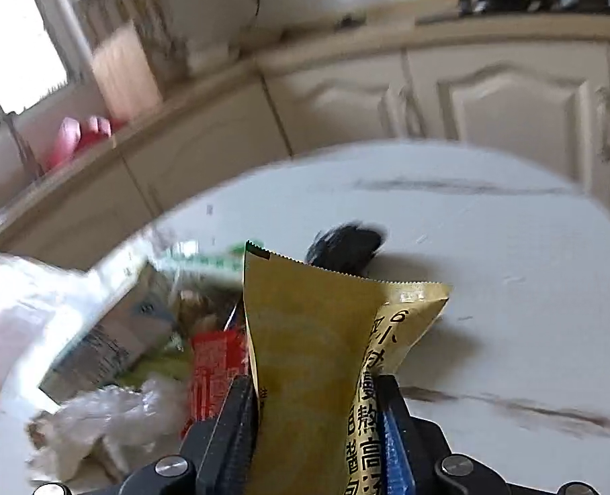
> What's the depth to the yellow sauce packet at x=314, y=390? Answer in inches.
About 4.0 in from the camera.
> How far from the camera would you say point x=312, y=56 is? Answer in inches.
The depth is 31.7 in.
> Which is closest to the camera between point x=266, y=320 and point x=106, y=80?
Pretty sure it's point x=266, y=320.
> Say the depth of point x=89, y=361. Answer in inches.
The depth is 8.6 in.
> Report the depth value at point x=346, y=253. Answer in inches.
About 9.5 in from the camera.
